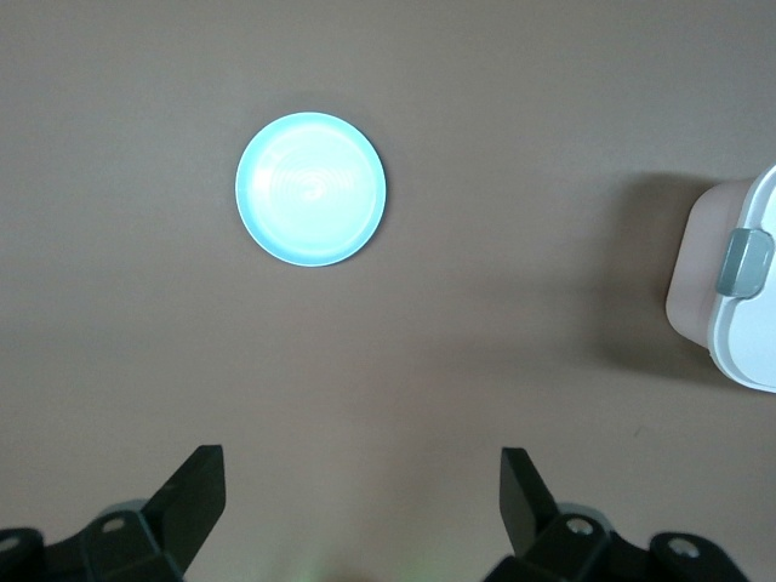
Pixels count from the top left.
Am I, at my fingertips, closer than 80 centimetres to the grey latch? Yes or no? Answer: yes
